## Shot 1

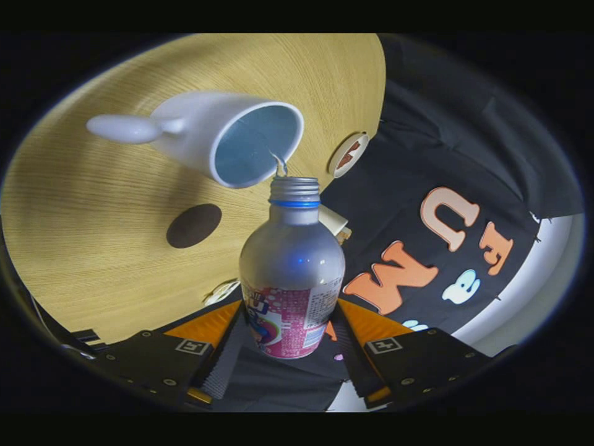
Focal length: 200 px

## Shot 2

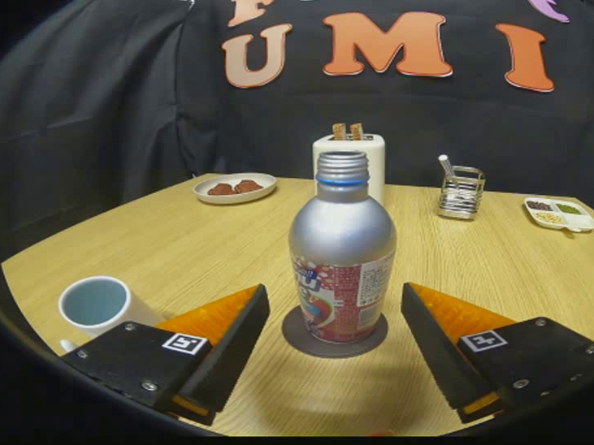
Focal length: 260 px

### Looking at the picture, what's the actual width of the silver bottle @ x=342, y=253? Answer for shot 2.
2.6 inches

